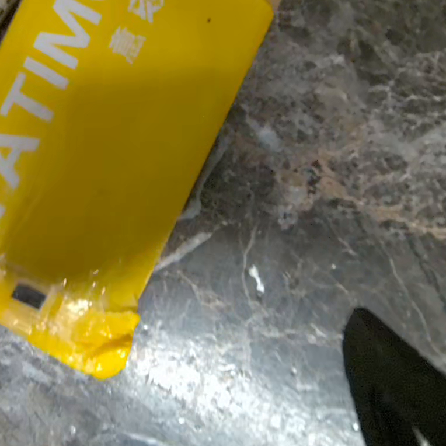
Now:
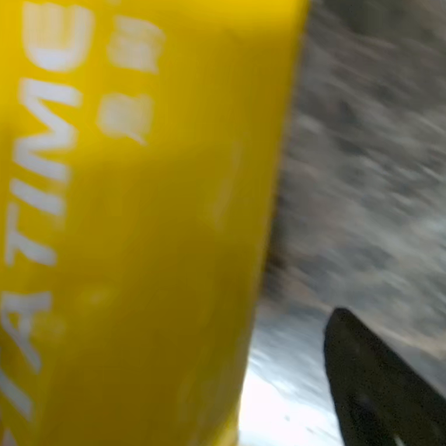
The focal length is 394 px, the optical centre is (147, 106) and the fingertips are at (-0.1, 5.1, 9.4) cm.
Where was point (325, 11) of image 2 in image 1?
out of view
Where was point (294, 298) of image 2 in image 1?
[328, 192]
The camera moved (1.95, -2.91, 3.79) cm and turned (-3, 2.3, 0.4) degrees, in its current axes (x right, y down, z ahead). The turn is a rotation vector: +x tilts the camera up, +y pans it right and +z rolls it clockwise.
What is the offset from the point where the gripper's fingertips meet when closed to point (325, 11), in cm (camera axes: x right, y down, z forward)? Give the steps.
In image 1: out of view, so can't triangulate
Estimated depth ≈ 10.9 cm
Right of the camera ≈ 4.9 cm
Down from the camera ≈ -2.4 cm
Offset = (right, down, depth) − fingertips = (4.9, -2.4, 10.9) − (-0.1, 5.1, 9.4) = (5.0, -7.5, 1.5) cm
If I closed now, would that point be between the fingertips? no
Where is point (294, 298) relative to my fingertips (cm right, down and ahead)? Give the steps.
In image 1: (328, 192)
Lens distortion: small
Without the rotation = (328, 192) rotated by (3, -2.3, -0.4) degrees = (308, 168)
Disparity in y = 168 − 298 = -130 px
Pixels from centre = 168 − 106 = 62 px
Depth = (focal length × move down − pixels from centre × move ahead) ÷ disparity = (394 × (-2.91) − 62 × 3.79) ÷ (-130) = (-1146.54 − 234.98) ÷ (-130) = -1381.52 ÷ (-130) = 10.6 cm
Right of the camera ≈ 4.0 cm
Down from the camera ≈ 4.8 cm
Offset = (right, down, depth) − fingertips = (4.0, 4.8, 10.6) − (-0.1, 5.1, 9.4) = (4.1, -0.3, 1.2) cm
If I closed now, would that point be between the fingertips? maybe
